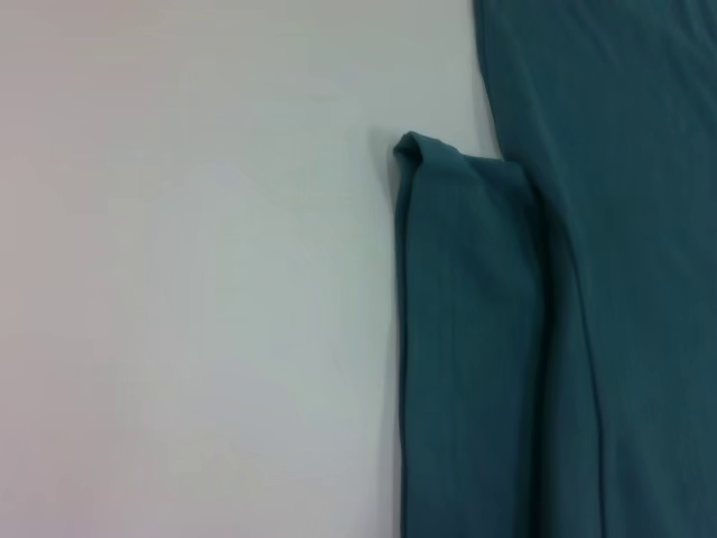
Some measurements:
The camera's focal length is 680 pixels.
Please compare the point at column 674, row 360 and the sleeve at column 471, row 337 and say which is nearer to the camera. It looks like the sleeve at column 471, row 337 is nearer.
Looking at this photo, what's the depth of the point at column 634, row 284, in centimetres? About 30.4 centimetres from the camera.
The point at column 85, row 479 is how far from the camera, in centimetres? Its depth is about 17.4 centimetres.
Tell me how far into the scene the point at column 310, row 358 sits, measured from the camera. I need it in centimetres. Looks like 21.9 centimetres.
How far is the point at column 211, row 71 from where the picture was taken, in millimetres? I'd estimate 258 millimetres.
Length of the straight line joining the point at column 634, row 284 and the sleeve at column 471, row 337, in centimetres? The distance is about 10.0 centimetres.
